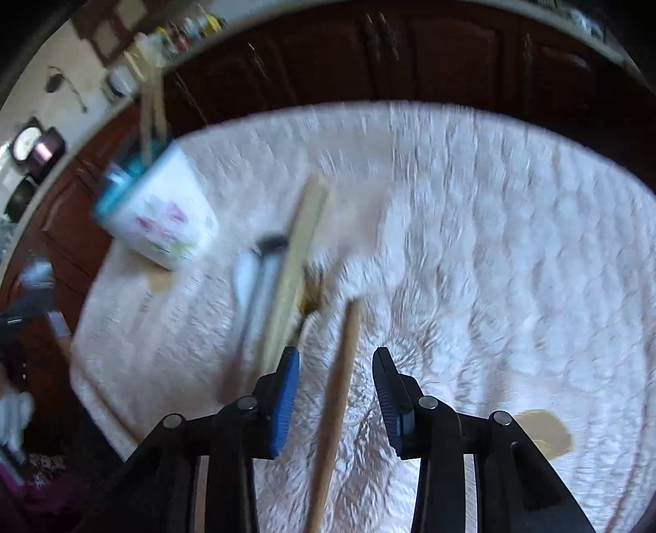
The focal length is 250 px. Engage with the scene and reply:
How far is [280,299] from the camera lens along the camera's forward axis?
0.619 ft

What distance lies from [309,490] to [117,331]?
28.6cm

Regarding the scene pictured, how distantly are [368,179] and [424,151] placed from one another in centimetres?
6.0

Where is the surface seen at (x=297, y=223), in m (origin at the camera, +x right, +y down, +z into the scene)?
(-0.030, -0.061, 0.223)

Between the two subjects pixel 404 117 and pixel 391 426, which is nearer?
pixel 391 426

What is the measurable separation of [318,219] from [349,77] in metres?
0.71

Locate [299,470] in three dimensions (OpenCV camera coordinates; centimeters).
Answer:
(-2.0, 11.5, 13.2)

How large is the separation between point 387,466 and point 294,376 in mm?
85

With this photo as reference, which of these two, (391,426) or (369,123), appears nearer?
(391,426)

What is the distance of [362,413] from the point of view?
0.14m

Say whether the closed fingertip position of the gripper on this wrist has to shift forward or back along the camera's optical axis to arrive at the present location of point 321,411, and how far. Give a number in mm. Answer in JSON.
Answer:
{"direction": "forward", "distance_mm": 20}

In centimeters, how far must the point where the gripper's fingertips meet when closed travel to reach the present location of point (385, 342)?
4.6

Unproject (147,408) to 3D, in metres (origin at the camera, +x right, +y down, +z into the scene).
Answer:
(-0.175, 0.112, 0.176)

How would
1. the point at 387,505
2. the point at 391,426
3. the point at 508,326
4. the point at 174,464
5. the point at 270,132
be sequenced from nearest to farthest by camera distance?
1. the point at 174,464
2. the point at 391,426
3. the point at 387,505
4. the point at 508,326
5. the point at 270,132

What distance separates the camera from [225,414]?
2.80 inches

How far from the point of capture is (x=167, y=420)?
0.06m

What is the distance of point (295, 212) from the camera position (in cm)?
23.3

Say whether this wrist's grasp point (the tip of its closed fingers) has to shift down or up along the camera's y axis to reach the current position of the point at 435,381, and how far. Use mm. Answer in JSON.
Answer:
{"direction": "down", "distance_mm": 19}

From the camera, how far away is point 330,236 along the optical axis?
209mm

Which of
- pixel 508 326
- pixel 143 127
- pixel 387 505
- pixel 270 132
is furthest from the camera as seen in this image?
pixel 270 132

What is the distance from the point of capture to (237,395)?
165 mm

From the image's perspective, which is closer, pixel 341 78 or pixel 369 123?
pixel 369 123

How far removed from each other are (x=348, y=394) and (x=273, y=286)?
102mm

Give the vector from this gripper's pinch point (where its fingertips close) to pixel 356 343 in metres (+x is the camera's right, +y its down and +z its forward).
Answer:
(0.016, -0.002, 0.035)

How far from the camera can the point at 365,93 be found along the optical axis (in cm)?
62.2

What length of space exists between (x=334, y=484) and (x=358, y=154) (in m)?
0.28

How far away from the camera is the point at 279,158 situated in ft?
0.84
